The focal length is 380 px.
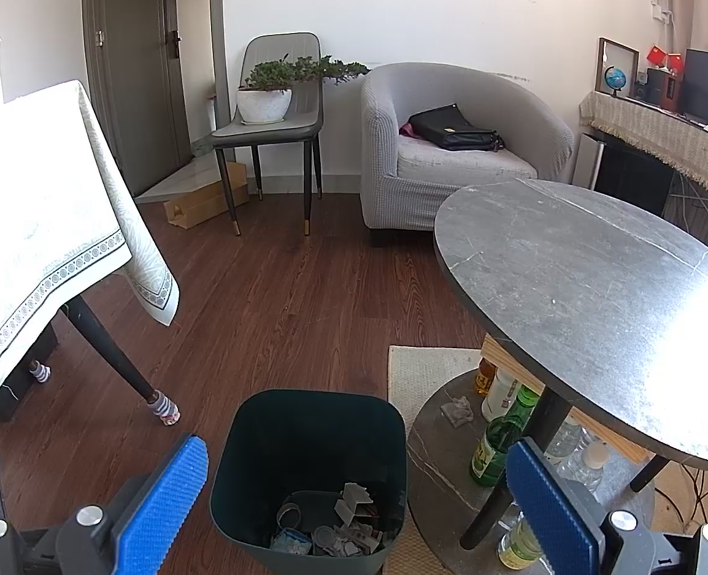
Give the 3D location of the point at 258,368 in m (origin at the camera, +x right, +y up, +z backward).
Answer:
(-0.237, -0.196, -0.897)

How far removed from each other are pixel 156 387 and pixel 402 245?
97.0 cm

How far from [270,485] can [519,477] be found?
1.874 ft

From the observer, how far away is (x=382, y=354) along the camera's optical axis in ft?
3.066

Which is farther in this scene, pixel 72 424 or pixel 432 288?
pixel 432 288

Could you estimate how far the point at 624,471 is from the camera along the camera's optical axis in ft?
1.595

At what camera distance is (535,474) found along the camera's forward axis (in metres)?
0.083

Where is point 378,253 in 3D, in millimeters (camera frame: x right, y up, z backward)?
(88, 122, -1345)

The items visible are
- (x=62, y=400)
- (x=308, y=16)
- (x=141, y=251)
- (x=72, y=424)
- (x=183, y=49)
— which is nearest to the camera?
(x=141, y=251)

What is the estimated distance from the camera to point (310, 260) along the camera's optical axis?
131.3 cm

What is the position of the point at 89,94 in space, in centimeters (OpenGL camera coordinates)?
(-146.5, 115.0, -153.1)

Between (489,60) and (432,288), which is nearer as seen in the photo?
(432,288)

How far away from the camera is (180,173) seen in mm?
2345

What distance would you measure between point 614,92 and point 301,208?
162.9 centimetres

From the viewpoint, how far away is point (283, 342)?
3.187 ft

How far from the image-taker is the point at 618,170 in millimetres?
1328

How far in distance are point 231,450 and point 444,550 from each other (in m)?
0.326

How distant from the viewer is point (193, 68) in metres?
2.252

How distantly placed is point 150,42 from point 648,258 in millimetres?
2787

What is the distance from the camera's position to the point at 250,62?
142.4 centimetres

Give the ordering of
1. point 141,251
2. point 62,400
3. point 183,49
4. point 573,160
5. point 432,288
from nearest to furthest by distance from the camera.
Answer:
point 141,251
point 62,400
point 432,288
point 573,160
point 183,49

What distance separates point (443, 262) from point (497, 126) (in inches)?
51.54

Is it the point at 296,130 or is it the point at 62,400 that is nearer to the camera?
the point at 62,400
